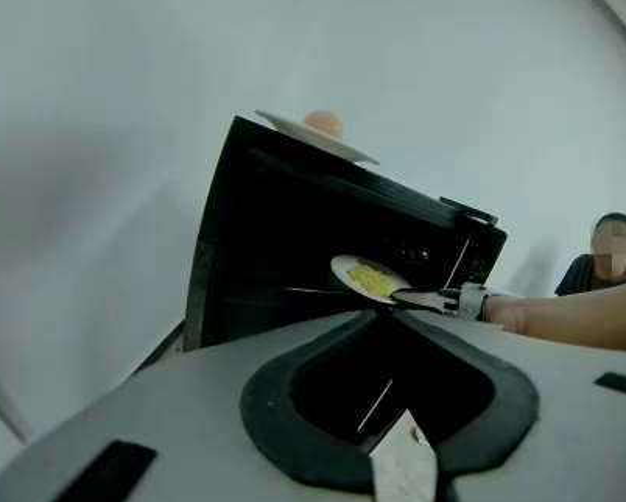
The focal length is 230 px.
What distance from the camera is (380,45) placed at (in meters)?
0.669

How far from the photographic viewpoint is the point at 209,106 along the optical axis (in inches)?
25.78

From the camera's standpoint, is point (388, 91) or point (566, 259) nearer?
point (388, 91)

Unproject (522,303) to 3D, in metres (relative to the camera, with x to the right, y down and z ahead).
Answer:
(0.222, 0.072, 0.198)

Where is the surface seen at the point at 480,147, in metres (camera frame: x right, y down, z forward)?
(0.694, -0.421, 0.752)

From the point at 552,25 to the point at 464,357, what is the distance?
1.626 meters

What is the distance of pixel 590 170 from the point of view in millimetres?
668

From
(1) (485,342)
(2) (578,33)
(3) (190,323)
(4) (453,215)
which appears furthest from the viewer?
(2) (578,33)

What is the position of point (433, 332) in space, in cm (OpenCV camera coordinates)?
(4.6, 3.5, 8.6)

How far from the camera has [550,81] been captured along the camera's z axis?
1.815ft

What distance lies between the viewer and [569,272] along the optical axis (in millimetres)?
756

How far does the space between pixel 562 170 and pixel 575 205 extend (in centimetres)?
24.3

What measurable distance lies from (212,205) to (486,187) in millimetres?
1055

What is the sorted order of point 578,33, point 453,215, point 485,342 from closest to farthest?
point 485,342 → point 453,215 → point 578,33

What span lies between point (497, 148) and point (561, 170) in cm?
45.0

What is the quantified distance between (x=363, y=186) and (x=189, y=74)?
0.633 m

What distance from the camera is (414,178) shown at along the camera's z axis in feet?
2.778

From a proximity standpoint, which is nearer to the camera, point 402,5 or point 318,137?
point 318,137

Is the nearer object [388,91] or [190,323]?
[190,323]

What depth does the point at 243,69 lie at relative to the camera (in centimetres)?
68.1

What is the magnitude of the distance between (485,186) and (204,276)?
1060 millimetres

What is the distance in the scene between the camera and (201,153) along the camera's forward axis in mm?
747

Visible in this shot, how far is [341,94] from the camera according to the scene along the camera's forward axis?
765 millimetres
